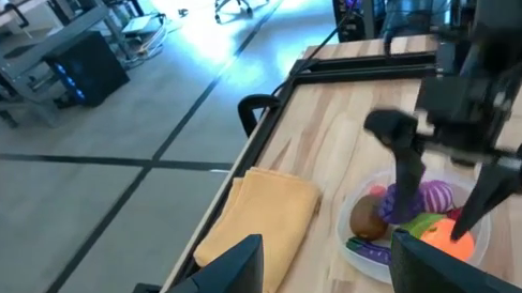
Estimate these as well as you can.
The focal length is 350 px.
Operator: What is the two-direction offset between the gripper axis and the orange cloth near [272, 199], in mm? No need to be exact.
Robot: Aligning the claw with the orange cloth near [272, 199] in the gripper's own frame takes 41 mm to the left and 142 mm down.
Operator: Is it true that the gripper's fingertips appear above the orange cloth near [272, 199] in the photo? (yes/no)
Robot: No.
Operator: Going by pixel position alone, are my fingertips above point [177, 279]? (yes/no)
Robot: Yes.
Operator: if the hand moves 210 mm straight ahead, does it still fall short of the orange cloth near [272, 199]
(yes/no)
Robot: yes
